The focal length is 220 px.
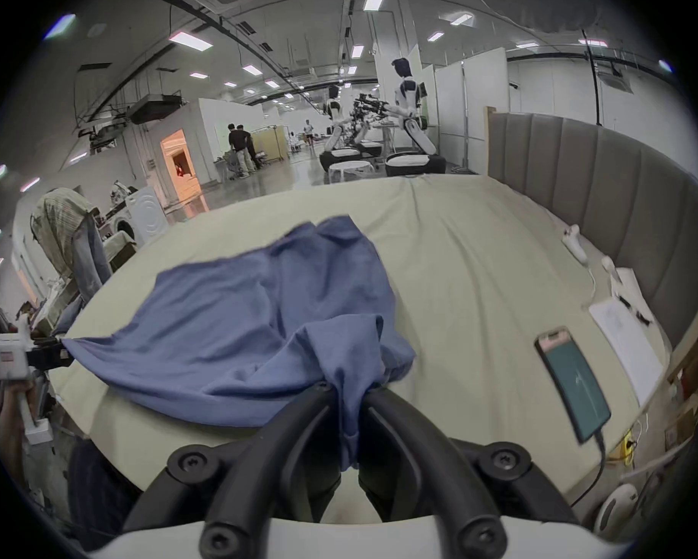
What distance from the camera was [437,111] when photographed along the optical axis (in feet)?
9.86

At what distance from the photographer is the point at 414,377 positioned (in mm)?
228

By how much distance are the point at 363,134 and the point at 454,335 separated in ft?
17.09

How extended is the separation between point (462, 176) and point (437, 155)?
1.61 m

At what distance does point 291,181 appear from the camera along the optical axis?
12.247ft

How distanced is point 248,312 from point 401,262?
289 millimetres

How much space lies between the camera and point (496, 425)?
0.518 ft

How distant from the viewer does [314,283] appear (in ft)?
1.20

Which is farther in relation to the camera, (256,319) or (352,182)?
(352,182)

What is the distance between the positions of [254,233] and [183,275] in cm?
24.9

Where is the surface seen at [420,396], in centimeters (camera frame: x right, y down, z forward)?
(7.9, 12.8, 20.8)

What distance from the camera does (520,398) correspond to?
0.17m

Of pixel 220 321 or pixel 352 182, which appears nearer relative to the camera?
pixel 220 321

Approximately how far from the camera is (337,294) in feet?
1.11

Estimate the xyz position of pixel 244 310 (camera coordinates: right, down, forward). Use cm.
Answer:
(-17.5, 5.2, 33.5)

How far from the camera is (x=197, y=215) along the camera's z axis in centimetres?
102.9

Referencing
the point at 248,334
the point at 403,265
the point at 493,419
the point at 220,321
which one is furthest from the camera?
the point at 403,265

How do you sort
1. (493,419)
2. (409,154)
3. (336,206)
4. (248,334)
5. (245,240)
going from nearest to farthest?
(493,419)
(248,334)
(245,240)
(336,206)
(409,154)

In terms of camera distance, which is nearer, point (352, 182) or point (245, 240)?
point (245, 240)

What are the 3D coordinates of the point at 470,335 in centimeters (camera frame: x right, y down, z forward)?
(16.3, 7.5, 25.6)

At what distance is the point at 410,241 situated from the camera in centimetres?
45.7

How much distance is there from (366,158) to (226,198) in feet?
10.25

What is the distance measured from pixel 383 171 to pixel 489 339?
3392 millimetres
